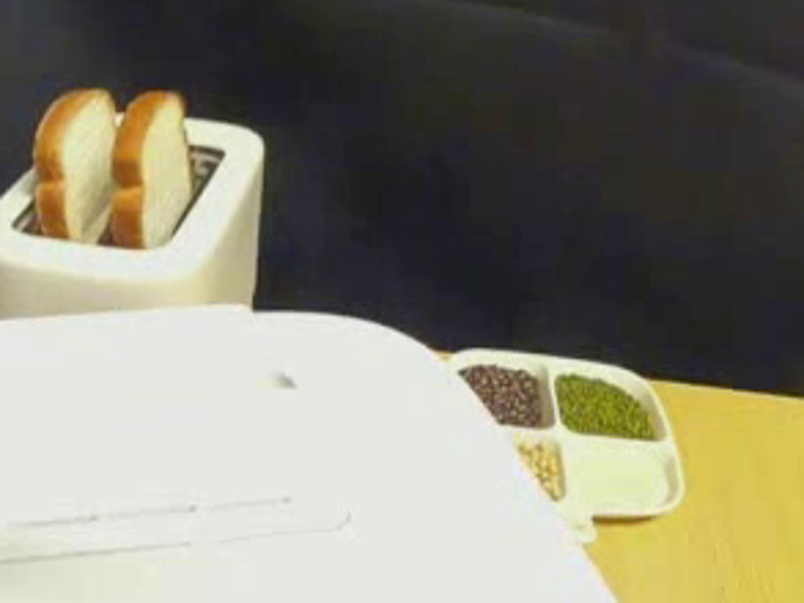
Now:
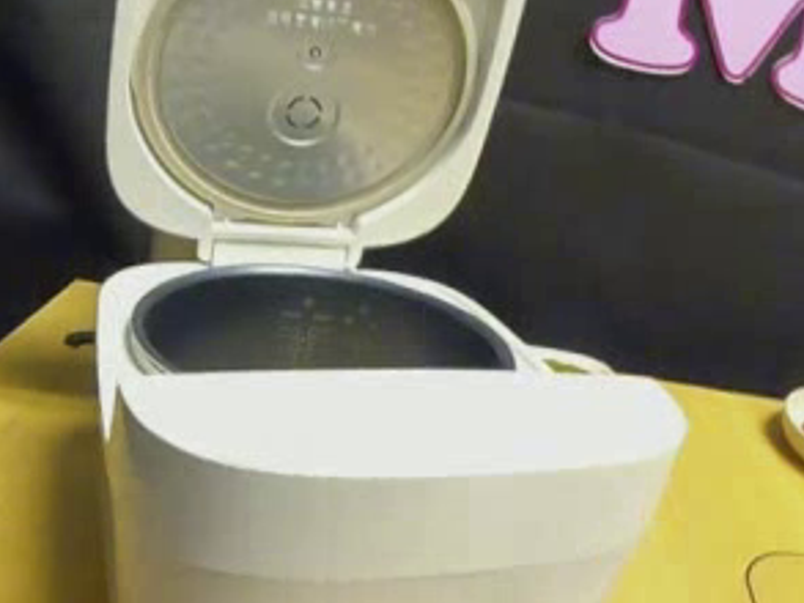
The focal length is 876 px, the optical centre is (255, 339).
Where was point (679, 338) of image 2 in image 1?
[742, 321]
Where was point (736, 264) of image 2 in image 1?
out of view
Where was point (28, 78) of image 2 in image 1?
out of view
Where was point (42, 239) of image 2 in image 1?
out of view
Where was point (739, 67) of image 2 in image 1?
out of view
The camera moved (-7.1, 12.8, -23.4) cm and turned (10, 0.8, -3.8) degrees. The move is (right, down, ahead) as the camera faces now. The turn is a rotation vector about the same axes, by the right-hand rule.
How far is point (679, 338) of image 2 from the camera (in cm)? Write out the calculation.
In image 1: (742, 321)
Lens distortion: too large to triangulate
Estimated depth ≈ 87.2 cm
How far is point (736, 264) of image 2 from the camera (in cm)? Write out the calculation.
In image 1: out of view, so can't triangulate
Estimated depth ≈ 83.3 cm
